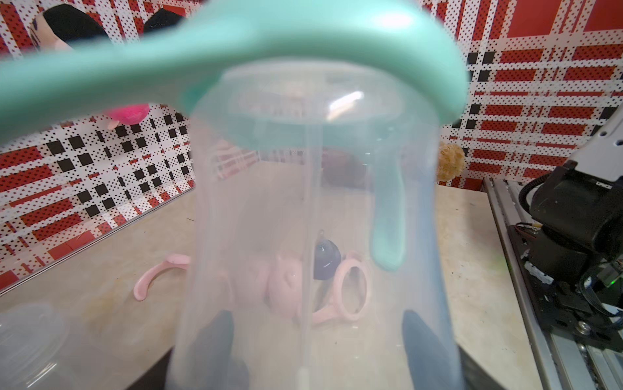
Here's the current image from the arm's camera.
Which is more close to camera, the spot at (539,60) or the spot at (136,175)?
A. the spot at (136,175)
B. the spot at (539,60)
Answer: B. the spot at (539,60)
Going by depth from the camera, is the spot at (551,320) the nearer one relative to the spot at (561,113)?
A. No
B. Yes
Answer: B. Yes
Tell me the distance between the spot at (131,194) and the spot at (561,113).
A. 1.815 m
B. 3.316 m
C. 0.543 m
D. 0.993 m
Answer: D. 0.993 m
